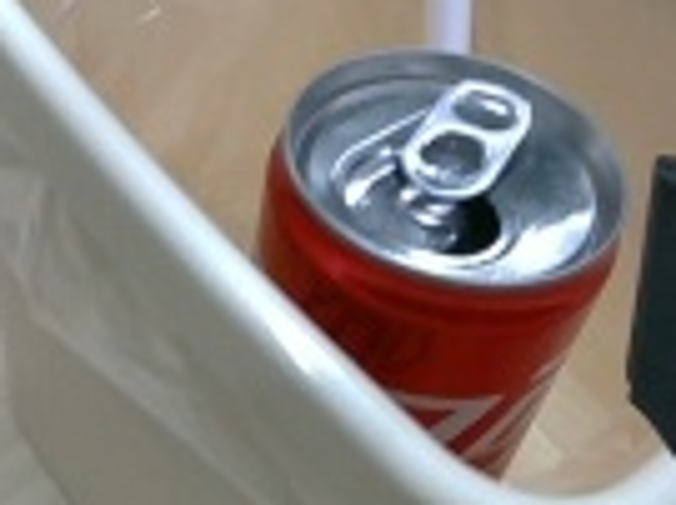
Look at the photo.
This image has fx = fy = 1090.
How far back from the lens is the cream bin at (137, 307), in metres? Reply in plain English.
Close to 0.177 meters.
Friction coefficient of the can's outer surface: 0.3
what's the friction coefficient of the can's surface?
The can's surface has a friction coefficient of 0.3.
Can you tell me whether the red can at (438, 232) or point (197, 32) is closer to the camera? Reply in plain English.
The red can at (438, 232), by the look of it.
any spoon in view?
No, no spoon visible.
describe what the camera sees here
A red drink can with a silver top sits behind the pale rim of a container, with a wood-toned surface behind it and a dark object at the right edge.
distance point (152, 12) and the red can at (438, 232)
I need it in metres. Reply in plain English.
It's about 0.115 meters.
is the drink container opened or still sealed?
It's opened, with a dark hole showing in the top.
